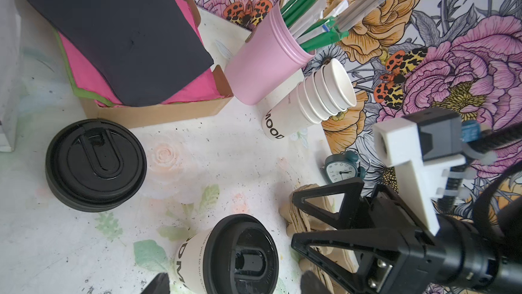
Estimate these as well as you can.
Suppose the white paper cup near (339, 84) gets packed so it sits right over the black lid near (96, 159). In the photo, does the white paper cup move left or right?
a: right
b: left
b

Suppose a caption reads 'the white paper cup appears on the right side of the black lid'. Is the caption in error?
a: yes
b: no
b

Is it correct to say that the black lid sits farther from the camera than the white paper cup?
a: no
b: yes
a

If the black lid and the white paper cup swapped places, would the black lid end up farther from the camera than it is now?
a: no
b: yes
b

